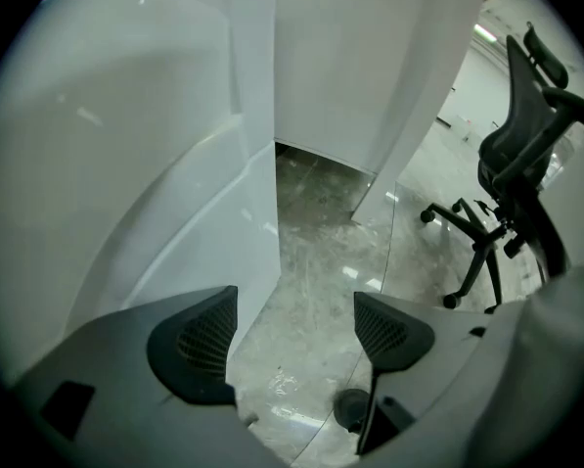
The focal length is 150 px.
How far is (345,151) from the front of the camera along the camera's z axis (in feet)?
1.209

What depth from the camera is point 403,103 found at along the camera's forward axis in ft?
0.655

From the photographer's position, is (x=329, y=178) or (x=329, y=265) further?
(x=329, y=178)

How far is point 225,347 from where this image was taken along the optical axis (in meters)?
0.072

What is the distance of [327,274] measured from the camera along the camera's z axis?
43.8cm

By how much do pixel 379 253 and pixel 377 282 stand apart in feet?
0.353

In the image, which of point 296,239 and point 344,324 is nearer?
point 344,324

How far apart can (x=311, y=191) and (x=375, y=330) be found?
0.578 meters

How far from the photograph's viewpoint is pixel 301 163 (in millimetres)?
678

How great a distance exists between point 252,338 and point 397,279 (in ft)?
1.599

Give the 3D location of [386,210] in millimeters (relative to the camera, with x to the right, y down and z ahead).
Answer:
(415, -97, 573)

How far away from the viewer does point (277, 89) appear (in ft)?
0.959

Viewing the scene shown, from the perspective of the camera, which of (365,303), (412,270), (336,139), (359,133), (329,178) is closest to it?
(365,303)

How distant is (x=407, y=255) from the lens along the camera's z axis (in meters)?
0.479

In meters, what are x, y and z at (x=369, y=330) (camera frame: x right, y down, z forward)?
(0.042, 0.053, 0.068)

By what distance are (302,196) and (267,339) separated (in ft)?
1.639

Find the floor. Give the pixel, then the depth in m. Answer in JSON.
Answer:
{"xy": [316, 252], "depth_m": 0.470}

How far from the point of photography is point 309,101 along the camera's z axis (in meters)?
0.293
